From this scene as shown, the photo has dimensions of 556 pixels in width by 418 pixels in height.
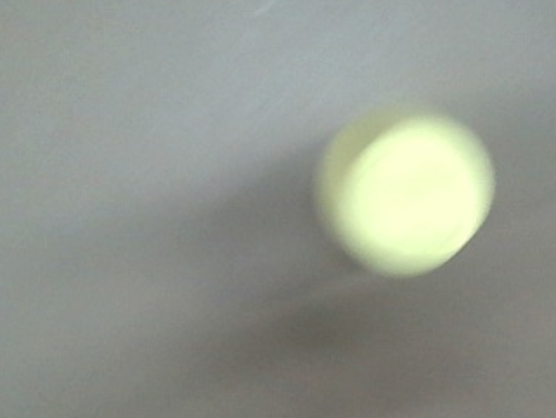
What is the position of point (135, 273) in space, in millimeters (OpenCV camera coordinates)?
(-73, 34, 359)

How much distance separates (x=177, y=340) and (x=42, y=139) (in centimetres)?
12.2

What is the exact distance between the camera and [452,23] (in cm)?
33.6

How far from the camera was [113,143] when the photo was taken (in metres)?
0.352

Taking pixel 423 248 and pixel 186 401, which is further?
pixel 186 401

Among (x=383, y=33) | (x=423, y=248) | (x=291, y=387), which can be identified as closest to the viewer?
(x=423, y=248)

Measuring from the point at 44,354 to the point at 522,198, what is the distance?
10.52 inches

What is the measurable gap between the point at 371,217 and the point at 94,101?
16.0 centimetres

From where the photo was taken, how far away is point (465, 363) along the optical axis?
356mm

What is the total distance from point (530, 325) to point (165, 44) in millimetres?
239

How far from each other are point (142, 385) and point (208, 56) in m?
0.176

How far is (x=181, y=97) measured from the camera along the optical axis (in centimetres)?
34.8

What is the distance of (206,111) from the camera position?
348mm

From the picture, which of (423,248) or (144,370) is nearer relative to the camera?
(423,248)

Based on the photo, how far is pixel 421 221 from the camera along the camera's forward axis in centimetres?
26.5

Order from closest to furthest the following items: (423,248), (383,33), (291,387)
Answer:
(423,248), (383,33), (291,387)

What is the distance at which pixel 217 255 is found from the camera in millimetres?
356

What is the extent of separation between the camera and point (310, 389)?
362 millimetres

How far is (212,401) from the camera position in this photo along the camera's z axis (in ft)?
1.199

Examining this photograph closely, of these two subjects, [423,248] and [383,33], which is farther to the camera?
[383,33]

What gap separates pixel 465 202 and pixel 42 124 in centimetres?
21.3

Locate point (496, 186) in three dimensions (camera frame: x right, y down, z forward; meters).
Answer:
(0.114, -0.012, 0.344)

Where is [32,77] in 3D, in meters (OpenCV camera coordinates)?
(-0.118, -0.063, 0.350)
